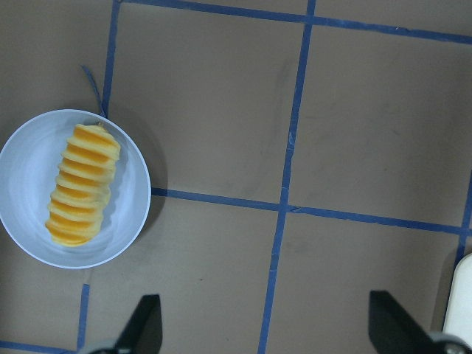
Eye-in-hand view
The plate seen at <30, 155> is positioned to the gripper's left.
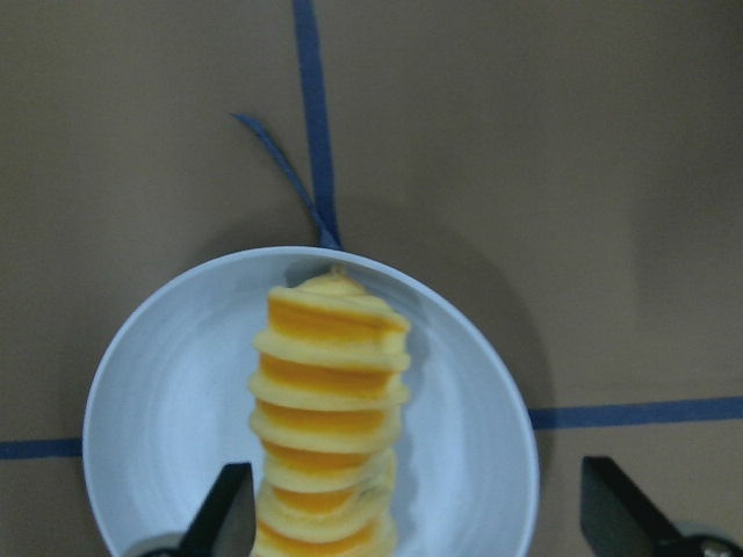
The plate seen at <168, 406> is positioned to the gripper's left.
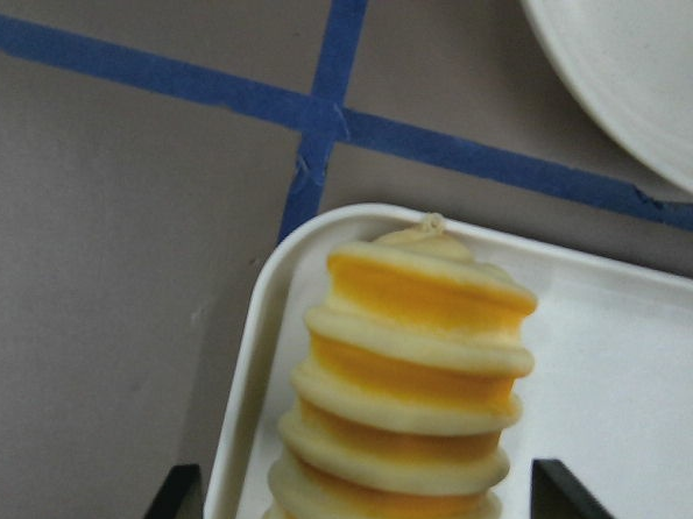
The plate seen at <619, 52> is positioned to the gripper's right.
